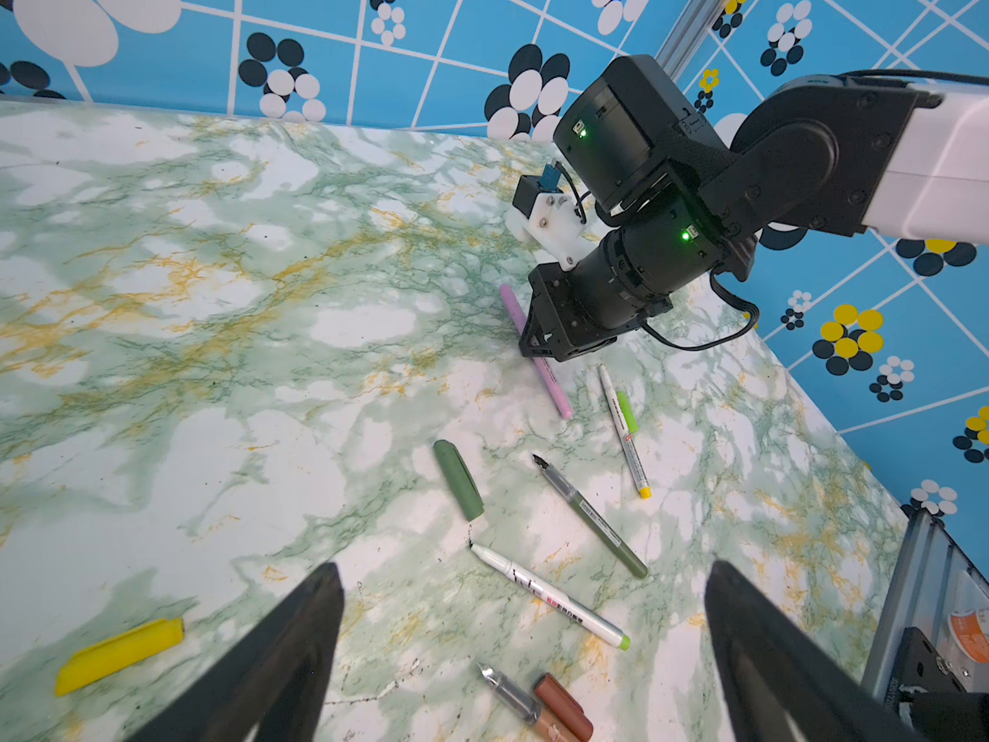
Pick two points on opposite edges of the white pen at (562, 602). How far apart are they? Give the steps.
True size: about 12.9 cm
Edges: (470, 542), (628, 646)
Size in the image = sqrt((628 - 470)^2 + (646 - 542)^2) = 189 px
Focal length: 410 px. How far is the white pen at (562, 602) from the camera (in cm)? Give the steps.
Distance from the camera = focal length * true size / size in the image = 410 * 12.9 / 189 = 28.0 cm
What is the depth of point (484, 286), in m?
0.428
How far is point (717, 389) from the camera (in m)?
0.510
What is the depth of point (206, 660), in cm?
20.3
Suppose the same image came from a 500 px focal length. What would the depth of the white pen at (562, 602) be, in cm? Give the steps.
Distance from the camera = focal length * true size / size in the image = 500 * 12.9 / 189 = 34.1 cm
